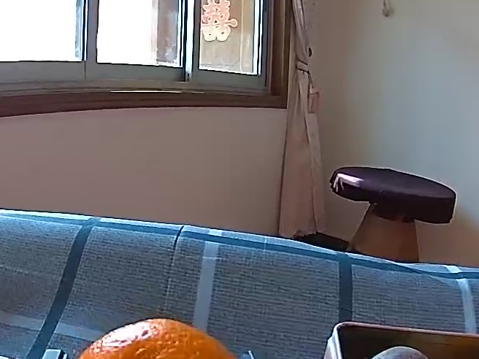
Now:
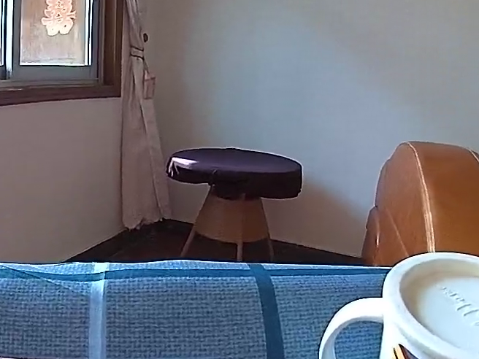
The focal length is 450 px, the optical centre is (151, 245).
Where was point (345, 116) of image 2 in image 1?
out of view
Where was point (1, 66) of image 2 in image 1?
[181, 68]
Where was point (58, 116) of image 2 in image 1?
[231, 122]
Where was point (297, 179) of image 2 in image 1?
[451, 205]
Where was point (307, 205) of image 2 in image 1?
[454, 232]
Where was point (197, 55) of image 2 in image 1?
[357, 74]
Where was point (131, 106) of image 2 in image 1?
[296, 118]
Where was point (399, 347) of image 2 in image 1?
out of view
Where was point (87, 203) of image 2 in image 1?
[248, 210]
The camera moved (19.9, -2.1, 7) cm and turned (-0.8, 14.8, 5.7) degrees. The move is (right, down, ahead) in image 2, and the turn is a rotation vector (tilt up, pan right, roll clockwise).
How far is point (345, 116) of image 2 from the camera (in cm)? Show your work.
Same point in image 1: out of view, so can't triangulate
Estimated depth ≈ 204.6 cm
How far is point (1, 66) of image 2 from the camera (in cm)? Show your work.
Same point in image 1: (181, 68)
Lens distortion: too large to triangulate
Estimated depth ≈ 162.4 cm
